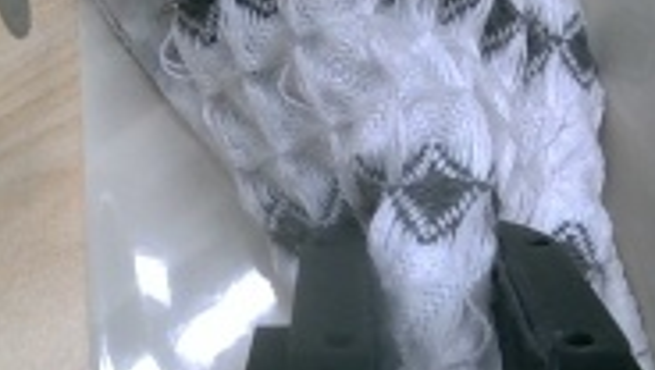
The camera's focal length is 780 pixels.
Q: The point at (414,211) and the point at (208,233): which of them is farther from the lens?
A: point at (208,233)
Q: The point at (418,361) and the glossy white base plate at (161,307): which of them is farther from the lens?
A: glossy white base plate at (161,307)
Q: The point at (151,339) and the point at (446,161): which of them is farther from the lens?
A: point at (151,339)
Q: How far is the point at (446,314) away from the glossy white base plate at (161,307), in cm? A rough figure will do.
A: 5
Q: I want to know how far the point at (446,161) is from the point at (151,339). Report lengths in cm. A rough figure will do.
A: 5
